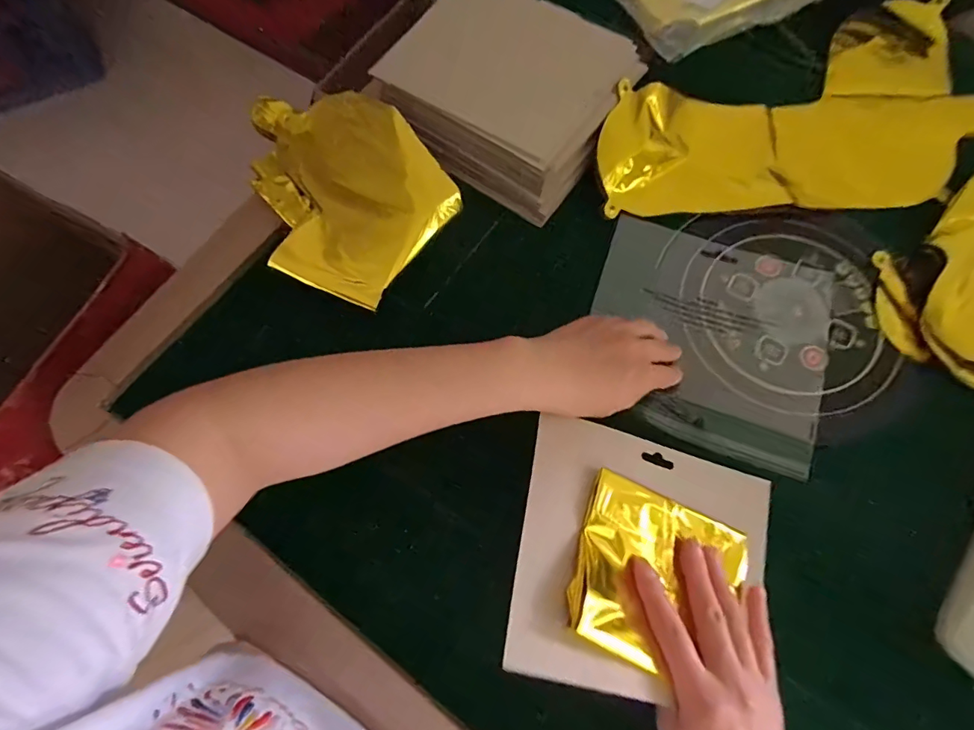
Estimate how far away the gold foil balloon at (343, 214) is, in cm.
43.3
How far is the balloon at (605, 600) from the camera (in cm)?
31.6
